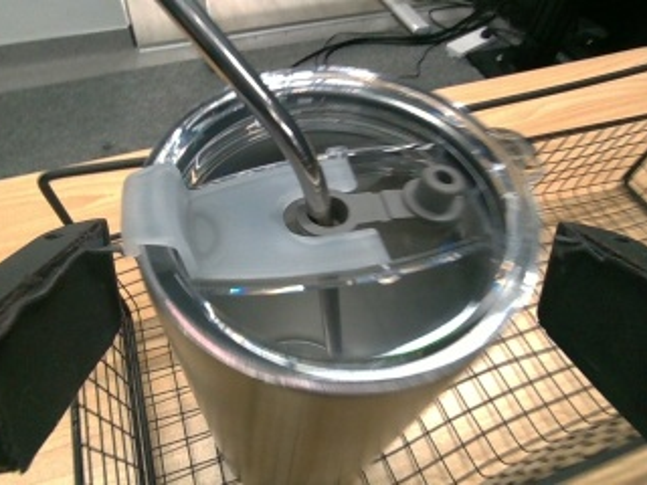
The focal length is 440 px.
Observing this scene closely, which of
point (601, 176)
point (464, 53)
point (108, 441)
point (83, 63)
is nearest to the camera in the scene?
point (108, 441)

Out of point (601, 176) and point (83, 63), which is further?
point (83, 63)

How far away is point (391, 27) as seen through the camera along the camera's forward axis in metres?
1.746

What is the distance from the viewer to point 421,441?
0.222 m

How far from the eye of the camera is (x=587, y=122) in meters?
0.383

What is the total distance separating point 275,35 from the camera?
1.672m

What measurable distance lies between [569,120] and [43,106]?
144.3 centimetres

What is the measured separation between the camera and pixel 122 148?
1.216m

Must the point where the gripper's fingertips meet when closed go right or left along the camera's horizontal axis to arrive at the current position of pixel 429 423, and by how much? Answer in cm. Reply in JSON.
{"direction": "right", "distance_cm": 5.0}

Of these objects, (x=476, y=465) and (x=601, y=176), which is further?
(x=601, y=176)

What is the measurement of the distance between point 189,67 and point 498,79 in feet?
4.266

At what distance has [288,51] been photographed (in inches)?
63.30

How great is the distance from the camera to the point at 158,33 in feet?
5.159

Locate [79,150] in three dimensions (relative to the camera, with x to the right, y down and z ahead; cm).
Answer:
(-68.8, -26.0, 120.0)

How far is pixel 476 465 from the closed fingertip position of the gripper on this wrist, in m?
0.162

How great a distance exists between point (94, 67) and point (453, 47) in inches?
49.22

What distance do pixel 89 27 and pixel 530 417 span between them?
5.722 ft

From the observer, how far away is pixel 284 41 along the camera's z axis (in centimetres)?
164.9

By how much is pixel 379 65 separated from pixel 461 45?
0.301m

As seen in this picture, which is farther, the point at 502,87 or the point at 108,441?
the point at 502,87

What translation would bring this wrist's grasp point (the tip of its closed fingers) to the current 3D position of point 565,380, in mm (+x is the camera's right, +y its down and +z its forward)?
(128, 68, 132)

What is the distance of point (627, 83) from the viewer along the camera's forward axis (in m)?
0.418

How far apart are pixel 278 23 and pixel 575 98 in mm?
1567

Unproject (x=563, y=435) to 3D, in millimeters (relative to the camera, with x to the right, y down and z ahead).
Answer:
(122, 99, 229)

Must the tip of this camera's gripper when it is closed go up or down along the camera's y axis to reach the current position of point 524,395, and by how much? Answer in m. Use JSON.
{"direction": "down", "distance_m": 0.074}

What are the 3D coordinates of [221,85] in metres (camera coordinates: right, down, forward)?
(-0.338, -0.517, 1.432)

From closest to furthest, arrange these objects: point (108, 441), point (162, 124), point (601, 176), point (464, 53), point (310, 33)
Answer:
point (108, 441) < point (601, 176) < point (162, 124) < point (464, 53) < point (310, 33)
